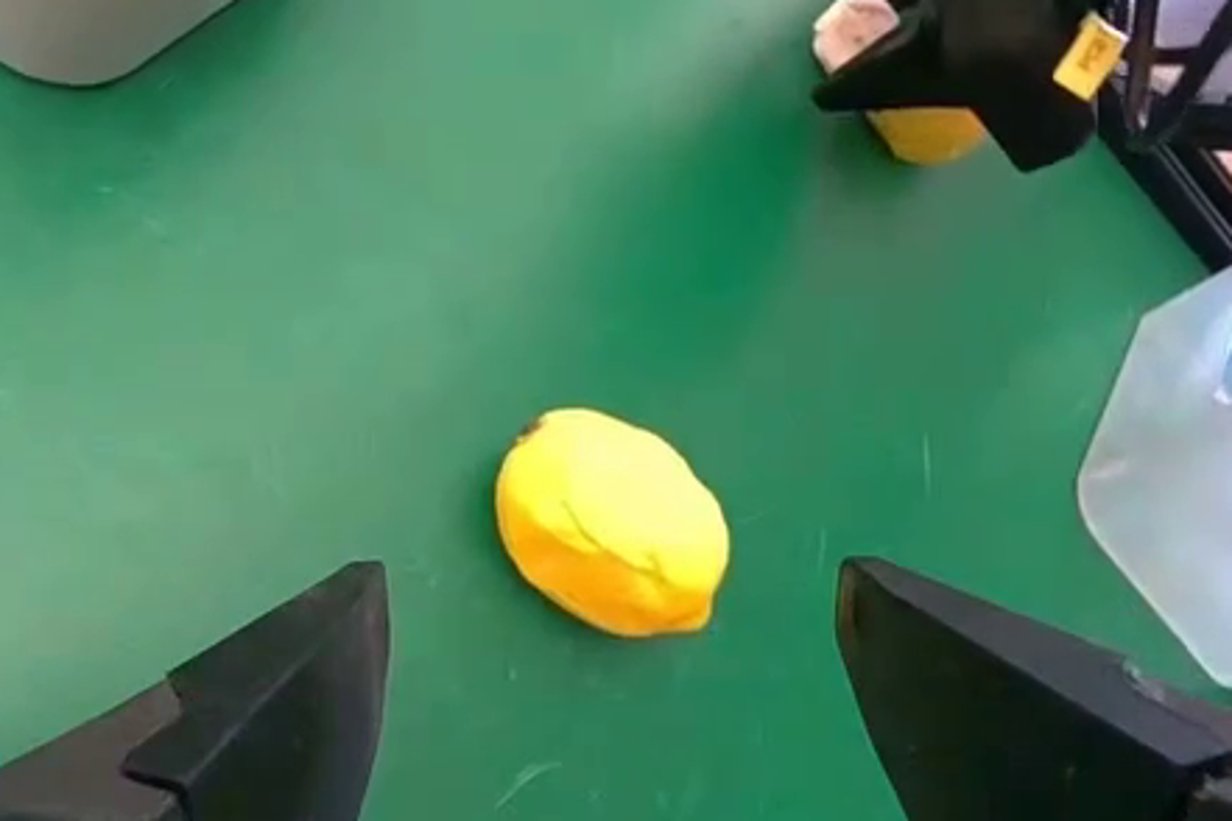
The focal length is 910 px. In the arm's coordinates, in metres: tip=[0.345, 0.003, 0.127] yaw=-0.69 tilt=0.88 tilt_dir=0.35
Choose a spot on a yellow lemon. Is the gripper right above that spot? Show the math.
Yellow lemon: pixel (613, 529)
Spot straight below the gripper: (282, 711)
Gap right in the image ~ 0.065 m
Gap up in the image ~ 0.043 m
Image right, in the arm's axes = (cos(yaw), sin(yaw)) = (cos(-0.69), sin(-0.69)) = (0.771, -0.637)
Image up, in the arm's axes = (-sin(yaw), cos(yaw)) = (0.637, 0.771)
Move = gap right * image right + gap up * image up = 0.065 * (0.771, -0.637) + 0.043 * (0.637, 0.771) = (0.078, -0.008) m
New position = tip + move = (0.345, 0.003) + (0.078, -0.008) = (0.423, -0.005) m
Length of the move = sqrt(0.078**2 + (-0.008)**2) = 0.078 m
Lined up (within 0.02 m)? 0.078 >= 0.02, so no
